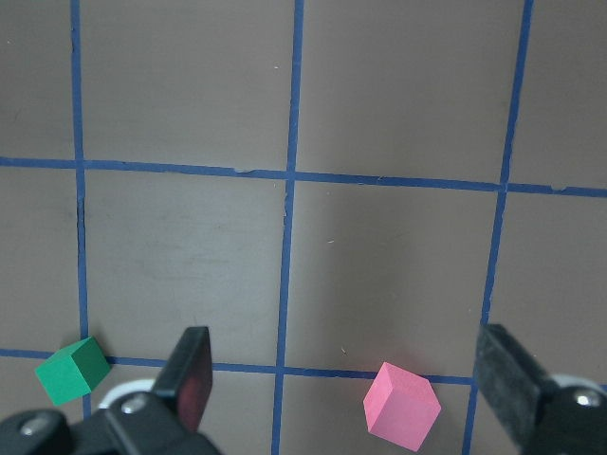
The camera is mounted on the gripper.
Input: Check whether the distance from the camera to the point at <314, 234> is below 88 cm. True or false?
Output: True
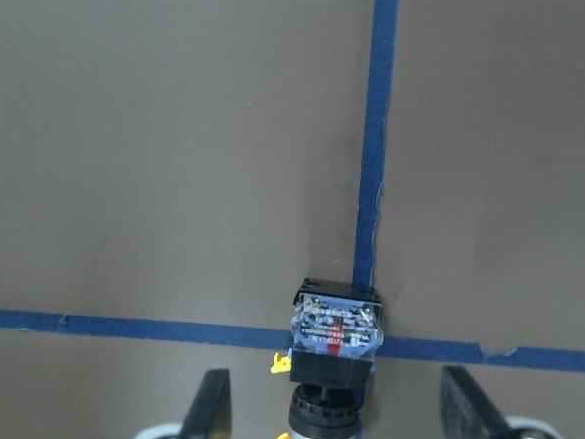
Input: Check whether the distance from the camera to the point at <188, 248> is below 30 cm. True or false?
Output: True
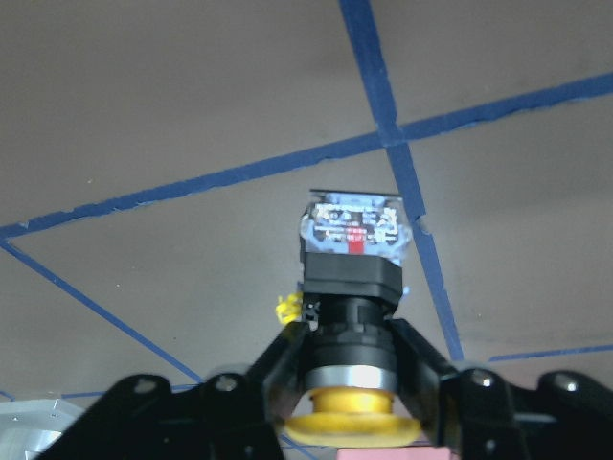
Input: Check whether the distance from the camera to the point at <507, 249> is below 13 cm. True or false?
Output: False
